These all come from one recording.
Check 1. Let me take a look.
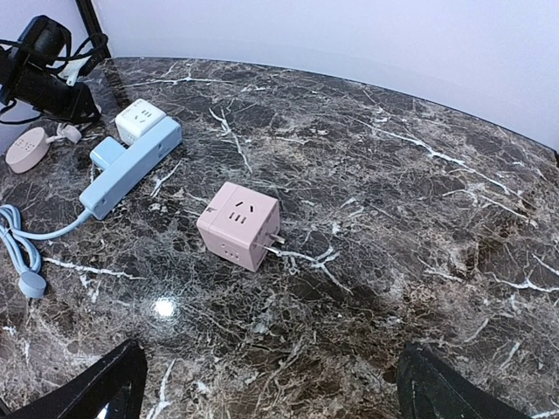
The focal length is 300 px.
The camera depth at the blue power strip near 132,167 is 354 millimeters.
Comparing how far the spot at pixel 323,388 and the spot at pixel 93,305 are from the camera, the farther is the spot at pixel 93,305.
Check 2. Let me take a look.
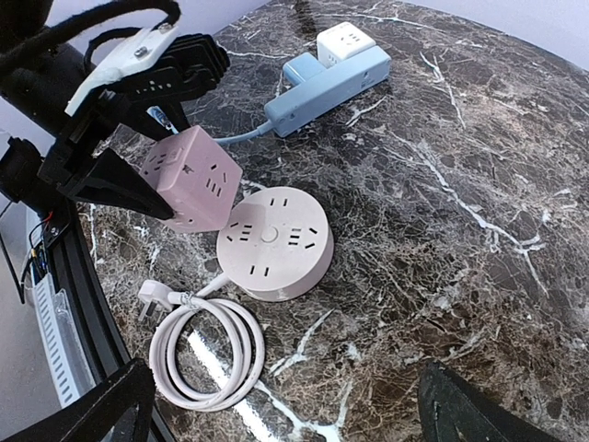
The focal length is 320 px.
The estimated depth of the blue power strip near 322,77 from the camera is 335 millimeters.
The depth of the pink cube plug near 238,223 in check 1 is 273 millimeters.
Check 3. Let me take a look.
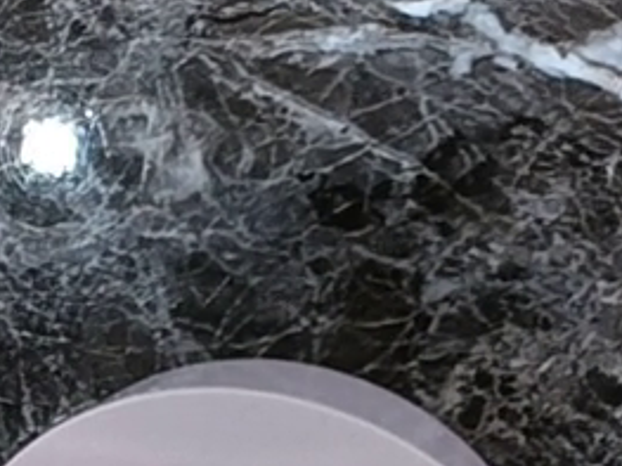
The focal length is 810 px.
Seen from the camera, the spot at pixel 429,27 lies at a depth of 132 millimeters.
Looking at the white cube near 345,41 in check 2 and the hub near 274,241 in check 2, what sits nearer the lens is the hub.
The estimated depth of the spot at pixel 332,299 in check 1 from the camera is 284 millimeters.
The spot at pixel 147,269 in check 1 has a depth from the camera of 313 millimeters.
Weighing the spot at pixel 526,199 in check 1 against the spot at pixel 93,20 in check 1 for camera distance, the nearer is the spot at pixel 526,199 in check 1.
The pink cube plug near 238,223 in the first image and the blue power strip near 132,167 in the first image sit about 182 millimeters from each other.
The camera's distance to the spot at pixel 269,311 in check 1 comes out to 281 millimeters.
